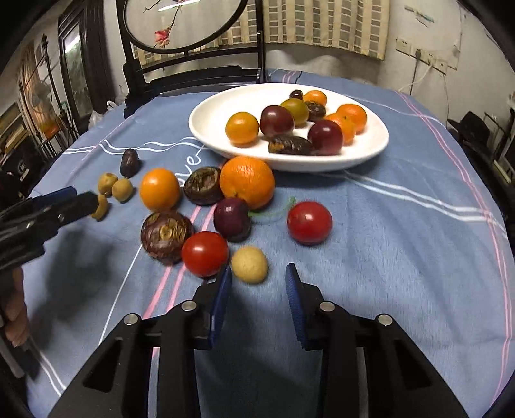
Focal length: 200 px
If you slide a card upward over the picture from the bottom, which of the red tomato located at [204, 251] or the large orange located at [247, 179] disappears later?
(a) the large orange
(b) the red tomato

(a)

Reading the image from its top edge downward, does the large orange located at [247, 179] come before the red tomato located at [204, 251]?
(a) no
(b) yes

(b)

